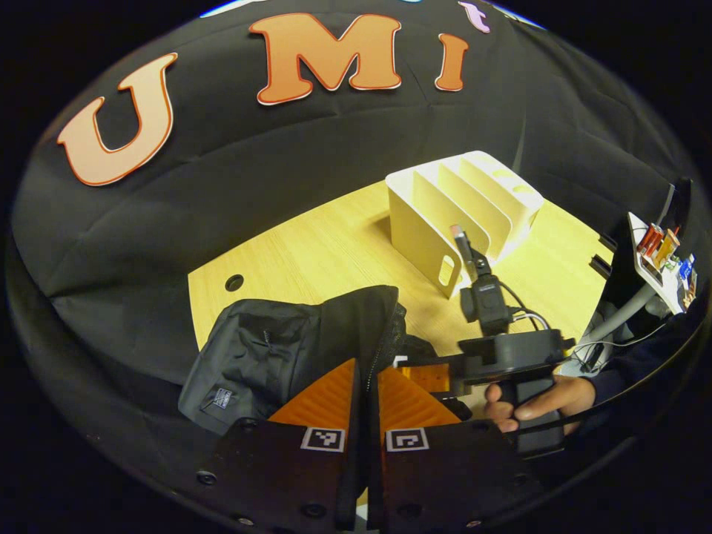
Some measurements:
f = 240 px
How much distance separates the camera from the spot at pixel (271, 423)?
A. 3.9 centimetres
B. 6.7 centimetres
B. 6.7 centimetres
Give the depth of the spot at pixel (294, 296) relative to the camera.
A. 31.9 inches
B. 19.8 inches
B. 19.8 inches
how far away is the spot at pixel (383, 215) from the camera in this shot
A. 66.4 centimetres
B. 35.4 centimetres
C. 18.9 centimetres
A. 66.4 centimetres
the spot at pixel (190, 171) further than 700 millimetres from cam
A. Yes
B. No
B. No
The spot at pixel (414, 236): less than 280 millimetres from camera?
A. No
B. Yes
A. No
